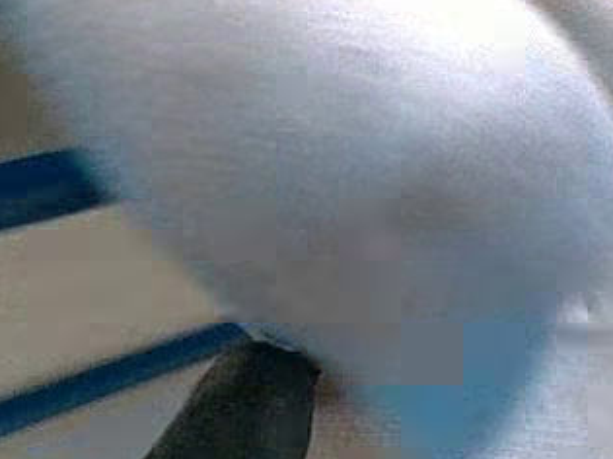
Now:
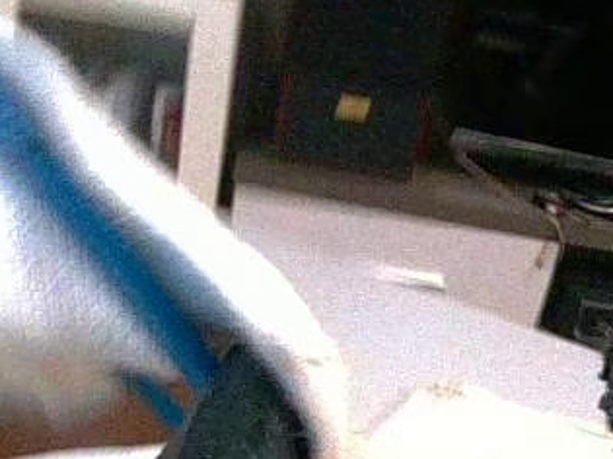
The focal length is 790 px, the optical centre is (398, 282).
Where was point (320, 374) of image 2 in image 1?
moved
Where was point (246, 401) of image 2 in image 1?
on the gripper
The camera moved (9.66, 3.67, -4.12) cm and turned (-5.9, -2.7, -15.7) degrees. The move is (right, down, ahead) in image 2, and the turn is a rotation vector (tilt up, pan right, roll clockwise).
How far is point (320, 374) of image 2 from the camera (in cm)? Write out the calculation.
In image 1: it moved, so can't triangulate
Depth ≈ 8.6 cm
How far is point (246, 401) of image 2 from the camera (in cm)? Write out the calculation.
In image 1: it moves with the camera, so can't triangulate
Depth ≈ 7.9 cm
